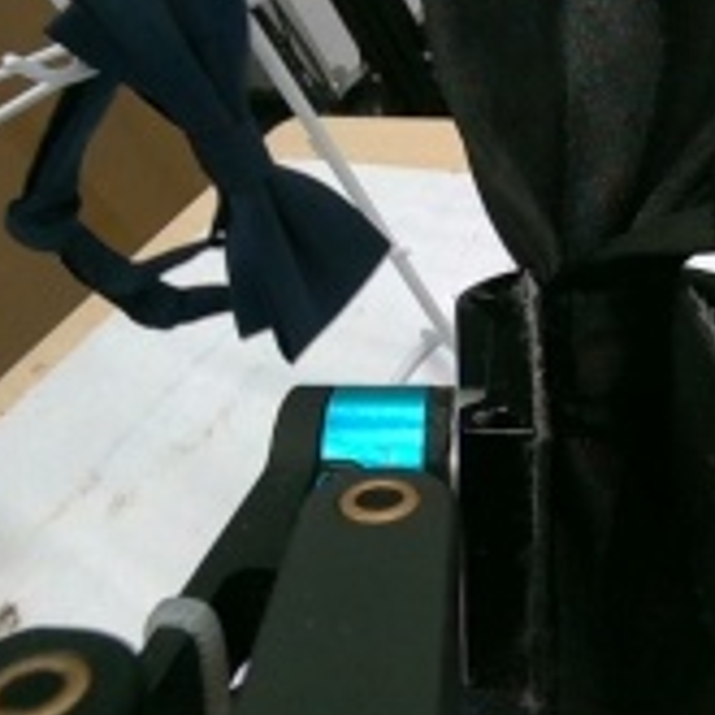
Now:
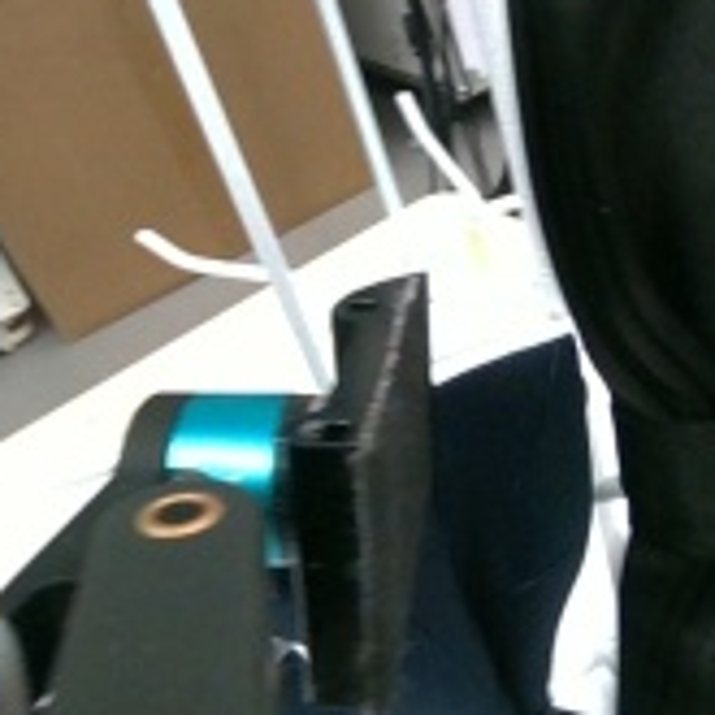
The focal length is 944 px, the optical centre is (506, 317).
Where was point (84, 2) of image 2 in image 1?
out of view
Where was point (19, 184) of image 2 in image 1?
out of view
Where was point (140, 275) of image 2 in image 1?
hidden
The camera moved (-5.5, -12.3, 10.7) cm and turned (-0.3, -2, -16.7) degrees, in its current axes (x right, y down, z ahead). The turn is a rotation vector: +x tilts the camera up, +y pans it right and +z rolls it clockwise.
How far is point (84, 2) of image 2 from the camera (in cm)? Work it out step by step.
In image 1: out of view, so can't triangulate
Estimated depth ≈ 170.7 cm
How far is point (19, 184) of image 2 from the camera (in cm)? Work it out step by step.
In image 1: out of view, so can't triangulate
Estimated depth ≈ 178.2 cm
